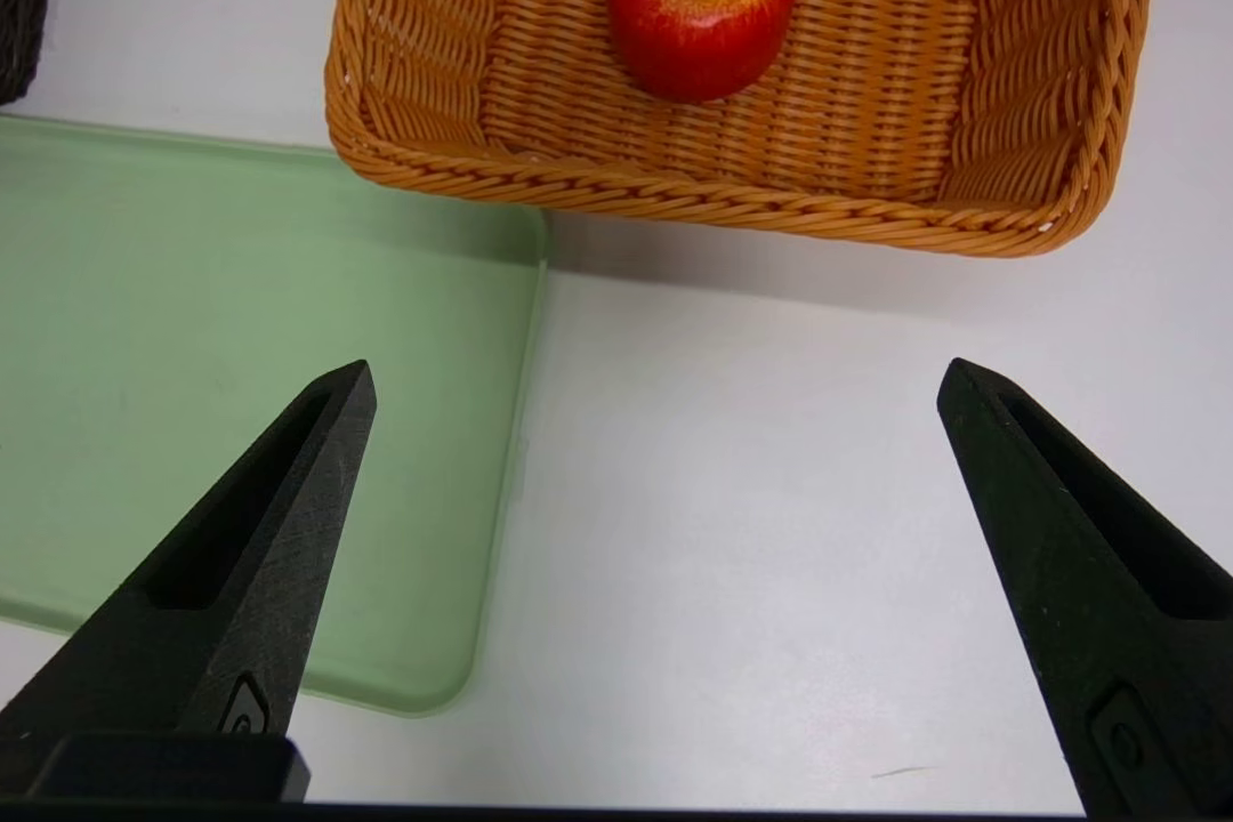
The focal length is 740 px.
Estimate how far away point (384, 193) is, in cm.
38.1
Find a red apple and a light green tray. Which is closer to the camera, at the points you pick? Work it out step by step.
Red apple: at (700, 39), depth ≈ 28.6 cm
Light green tray: at (139, 344), depth ≈ 39.6 cm
Depths: 28.6 < 39.6
Closer to the camera: red apple
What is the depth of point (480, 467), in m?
0.367
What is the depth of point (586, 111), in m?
0.358
